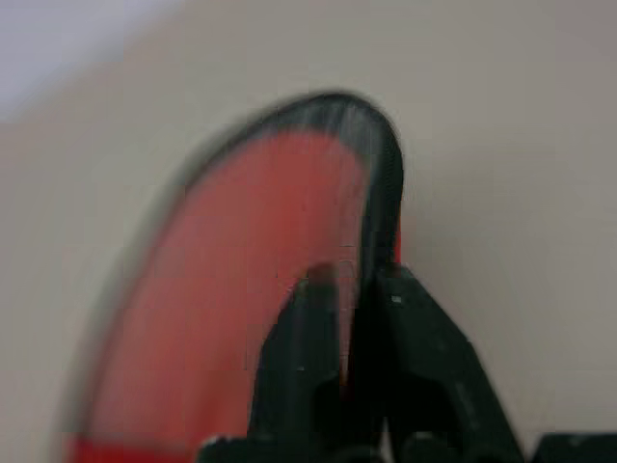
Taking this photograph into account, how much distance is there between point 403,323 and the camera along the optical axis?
0.07 m

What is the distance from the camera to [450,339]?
0.218 ft

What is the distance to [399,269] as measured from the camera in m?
0.08

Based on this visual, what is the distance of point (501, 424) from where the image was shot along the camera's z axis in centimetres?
5.7

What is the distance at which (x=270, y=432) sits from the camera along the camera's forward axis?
5.5 centimetres

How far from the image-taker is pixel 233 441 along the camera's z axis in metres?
0.05

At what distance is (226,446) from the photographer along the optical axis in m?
0.05

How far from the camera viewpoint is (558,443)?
51 millimetres

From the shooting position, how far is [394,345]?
0.217 feet
